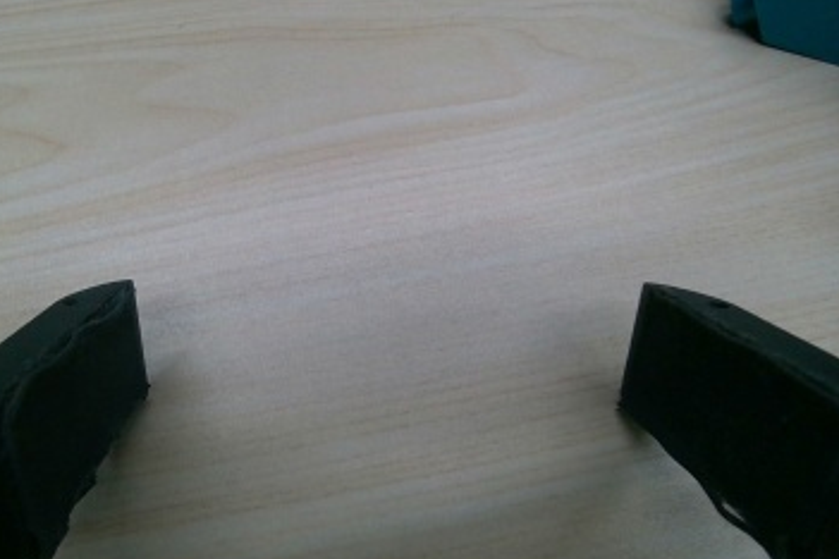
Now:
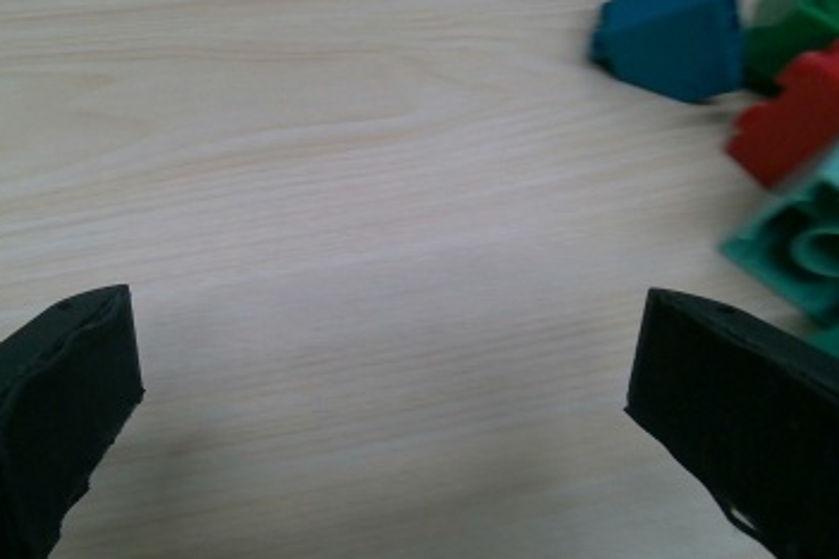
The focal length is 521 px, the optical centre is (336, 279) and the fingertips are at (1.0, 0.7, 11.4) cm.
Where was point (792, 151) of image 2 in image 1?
out of view
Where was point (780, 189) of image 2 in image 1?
out of view
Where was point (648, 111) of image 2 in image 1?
[808, 80]
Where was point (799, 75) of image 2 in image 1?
out of view
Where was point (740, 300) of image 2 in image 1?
out of view
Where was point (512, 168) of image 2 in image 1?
[652, 153]
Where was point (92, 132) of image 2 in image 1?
[164, 125]
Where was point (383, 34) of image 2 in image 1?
[482, 5]
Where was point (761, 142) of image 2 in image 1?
out of view
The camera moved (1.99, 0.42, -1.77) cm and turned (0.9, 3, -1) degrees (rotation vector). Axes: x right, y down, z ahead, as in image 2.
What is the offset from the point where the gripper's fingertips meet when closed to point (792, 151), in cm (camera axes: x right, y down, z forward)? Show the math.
Match in image 1: out of view, so can't triangulate
Depth by eye ~ 13.6 cm
Right of the camera = (x - centre x) * depth / focal length = (792 - 336) * 13.6 / 521 = 11.9 cm
Down from the camera = (y - centre y) * depth / focal length = (151 - 279) * 13.6 / 521 = -3.3 cm
From the fingertips = (right, down, depth) - fingertips = (11.9, -3.3, 13.6) - (1.0, 0.7, 11.4) = (10.9, -4.0, 2.2) cm
Between the fingers? no
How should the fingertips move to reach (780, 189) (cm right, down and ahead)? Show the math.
Match in image 1: out of view, so can't triangulate
Depth by eye ~ 12.6 cm
Right of the camera ~ 10.9 cm
Down from the camera ~ -2.2 cm
From the fingertips = (right, down, depth) - fingertips = (10.9, -2.2, 12.6) - (1.0, 0.7, 11.4) = (9.9, -2.9, 1.2) cm
Between the fingers? no
